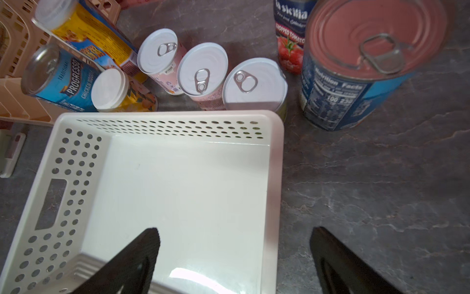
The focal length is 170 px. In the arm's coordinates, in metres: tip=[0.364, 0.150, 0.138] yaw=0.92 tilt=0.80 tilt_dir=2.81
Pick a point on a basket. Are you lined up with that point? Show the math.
Basket: pixel (182, 173)
Where the gripper would land if lowered vertically: (263, 215)
Error right in the picture ~ -0.125 m
Error up in the picture ~ 0.054 m
Picture right, in the arm's axes = (cos(yaw), sin(yaw)) = (cos(0.92), sin(0.92)) = (0.606, 0.796)
Picture up, in the arm's axes = (-sin(yaw), cos(yaw)) = (-0.796, 0.606)
Move = error right * picture right + error up * picture up = -0.125 * (0.606, 0.796) + 0.054 * (-0.796, 0.606) = (-0.119, -0.067) m
Goal = tip + move = (0.364, 0.150) + (-0.119, -0.067) = (0.245, 0.083) m
Distance to move = sqrt((-0.119)**2 + (-0.067)**2) = 0.137 m
Lined up (within 0.02 m)? 0.137 >= 0.02, so no
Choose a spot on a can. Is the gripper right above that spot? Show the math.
Can: pixel (57, 79)
Where the gripper would land if lowered vertically: (263, 215)
Error right in the picture ~ -0.278 m
Error up in the picture ~ 0.175 m
Picture right, in the arm's axes = (cos(yaw), sin(yaw)) = (cos(0.92), sin(0.92)) = (0.606, 0.796)
Picture up, in the arm's axes = (-sin(yaw), cos(yaw)) = (-0.796, 0.606)
Move = error right * picture right + error up * picture up = -0.278 * (0.606, 0.796) + 0.175 * (-0.796, 0.606) = (-0.308, -0.115) m
Goal = tip + move = (0.364, 0.150) + (-0.308, -0.115) = (0.056, 0.035) m
Distance to move = sqrt((-0.308)**2 + (-0.115)**2) = 0.329 m
Lined up (within 0.02 m)? 0.329 >= 0.02, so no
